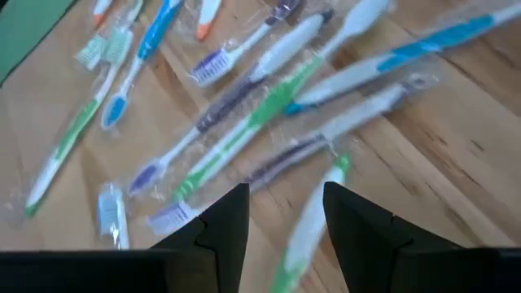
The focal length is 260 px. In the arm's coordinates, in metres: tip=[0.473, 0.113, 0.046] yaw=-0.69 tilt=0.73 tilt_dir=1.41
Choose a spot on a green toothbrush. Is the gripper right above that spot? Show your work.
Green toothbrush: pixel (303, 224)
Spot straight below the gripper: (316, 196)
Offset right in the picture ≈ -0.009 m
Offset up in the picture ≈ -0.015 m
Picture right, in the arm's axes = (cos(yaw), sin(yaw)) = (cos(-0.69), sin(-0.69)) = (0.771, -0.637)
Picture up, in the arm's axes = (-sin(yaw), cos(yaw)) = (0.637, 0.771)
Move = offset right × picture right + offset up × picture up = -0.009 × (0.771, -0.637) + (-0.015) × (0.637, 0.771) = (-0.016, -0.006) m
Goal = tip + move = (0.473, 0.113) + (-0.016, -0.006) = (0.457, 0.107) m
Distance to move = √((-0.016)² + (-0.006)²) = 0.017 m
Lined up (within 0.02 m)? 0.017 < 0.02, so yes
